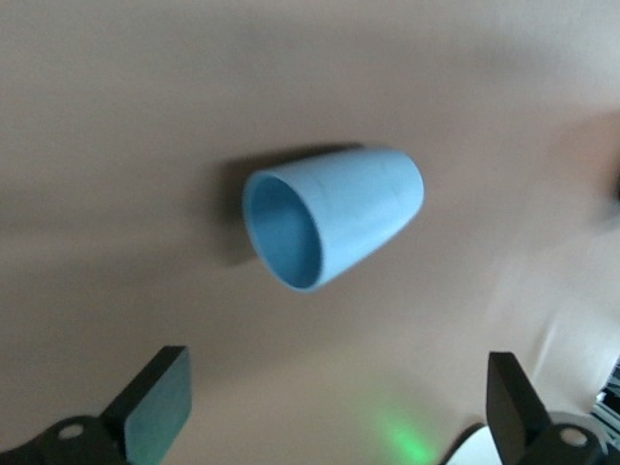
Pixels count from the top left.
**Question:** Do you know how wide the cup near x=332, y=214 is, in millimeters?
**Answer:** That'd be about 69 millimeters.

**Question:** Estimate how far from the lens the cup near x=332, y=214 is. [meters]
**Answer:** The cup near x=332, y=214 sits about 0.278 meters away.

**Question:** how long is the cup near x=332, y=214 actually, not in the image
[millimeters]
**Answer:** Around 118 millimeters, longest side.

